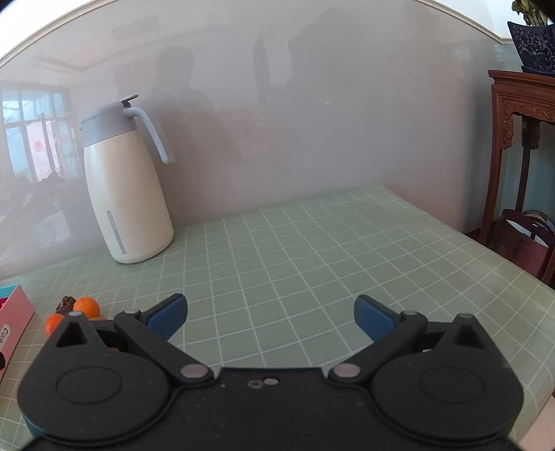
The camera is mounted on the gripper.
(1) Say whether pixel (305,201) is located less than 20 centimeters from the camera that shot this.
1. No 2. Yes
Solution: 1.
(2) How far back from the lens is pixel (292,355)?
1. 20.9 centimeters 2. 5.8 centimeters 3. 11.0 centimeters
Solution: 1.
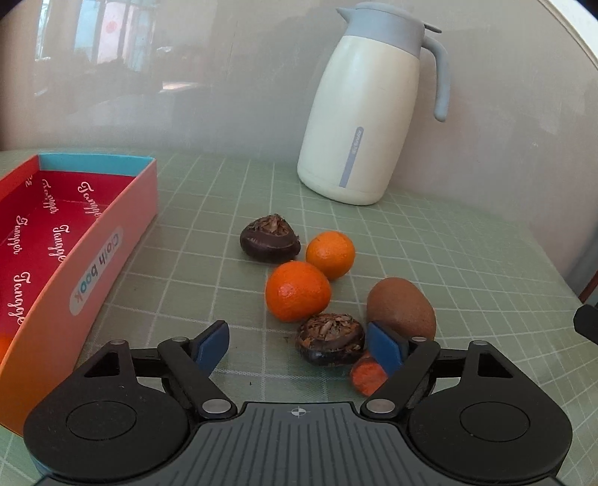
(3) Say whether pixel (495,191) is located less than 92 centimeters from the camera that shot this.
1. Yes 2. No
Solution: 1.
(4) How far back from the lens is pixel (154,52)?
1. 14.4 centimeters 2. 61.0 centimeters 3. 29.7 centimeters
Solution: 3.
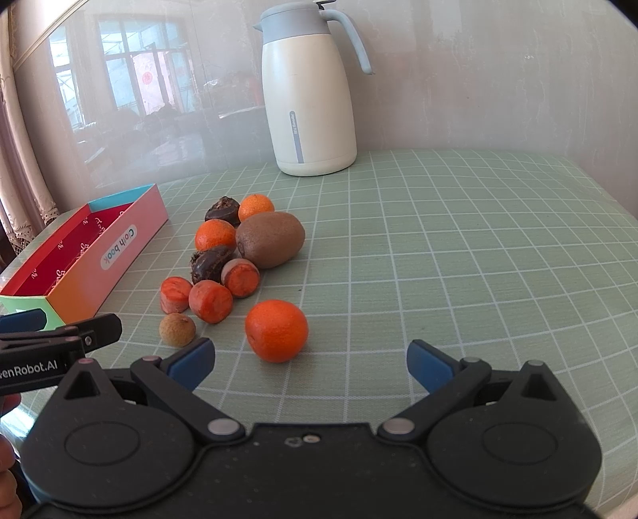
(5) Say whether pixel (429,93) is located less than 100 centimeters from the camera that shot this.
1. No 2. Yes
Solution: 2.
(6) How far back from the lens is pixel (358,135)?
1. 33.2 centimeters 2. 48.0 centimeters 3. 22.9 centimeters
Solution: 2.
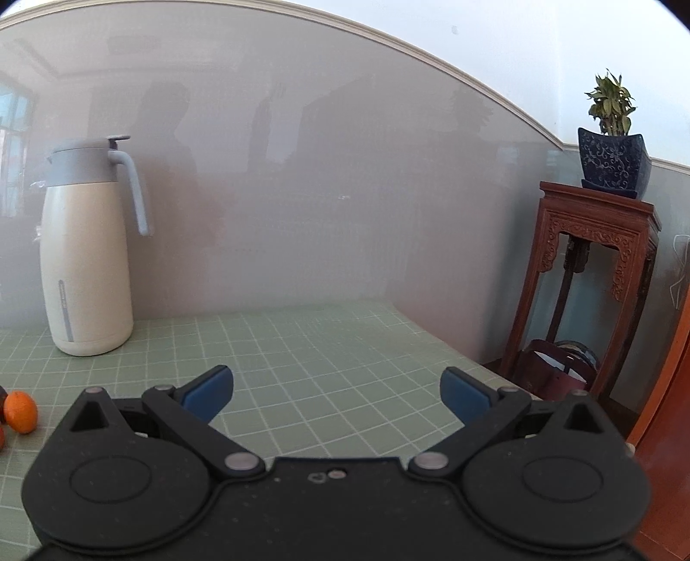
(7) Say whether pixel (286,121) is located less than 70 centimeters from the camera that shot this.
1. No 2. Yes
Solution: 2.
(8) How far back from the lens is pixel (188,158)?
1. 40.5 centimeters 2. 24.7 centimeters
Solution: 1.
